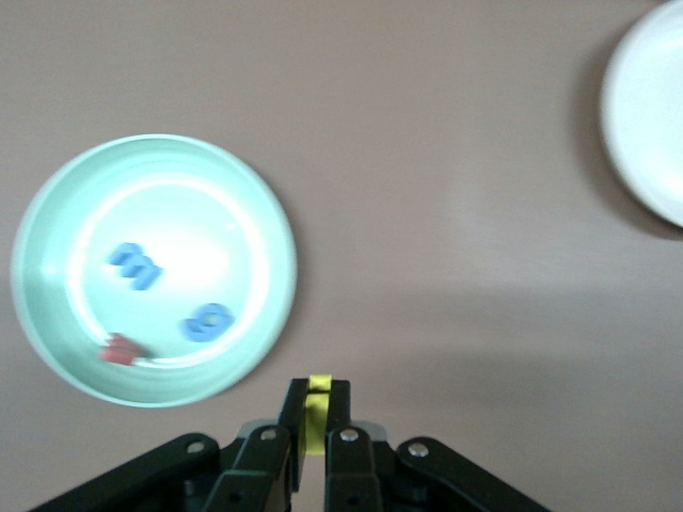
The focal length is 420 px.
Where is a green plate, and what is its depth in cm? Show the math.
Position in the image: (155, 260)
Endpoints: (13, 270), (296, 270)
Apparent span = 296 − 13 = 283 px
Real span ≈ 20.2 cm
Distance from the camera = focal length × real span ÷ apparent span = 420 × 20.2 ÷ 283 = 30.0 cm
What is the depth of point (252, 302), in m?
0.32
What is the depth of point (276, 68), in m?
0.34
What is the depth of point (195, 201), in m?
0.32
